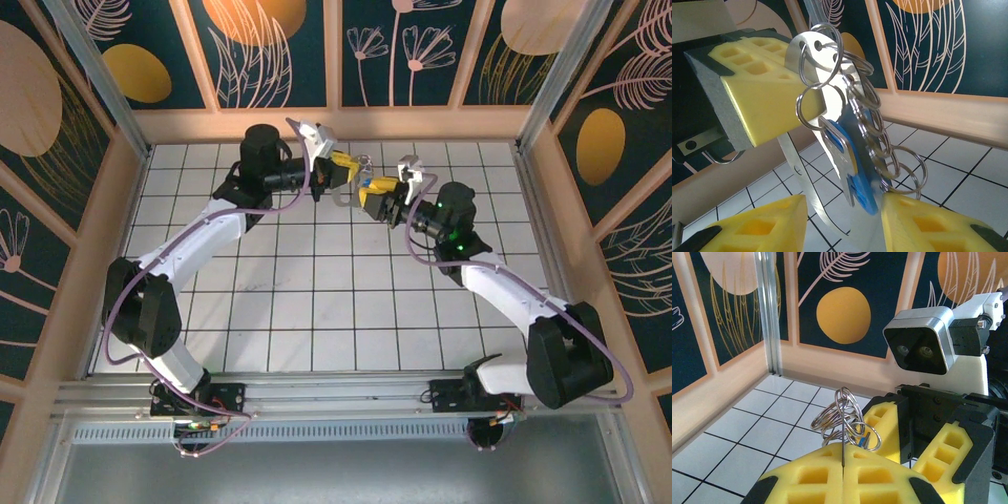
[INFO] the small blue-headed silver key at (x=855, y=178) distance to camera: 0.088m.
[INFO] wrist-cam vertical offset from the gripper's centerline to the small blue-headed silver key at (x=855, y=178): 0.014m up.
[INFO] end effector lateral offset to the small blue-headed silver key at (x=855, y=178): 0.005m to the right.
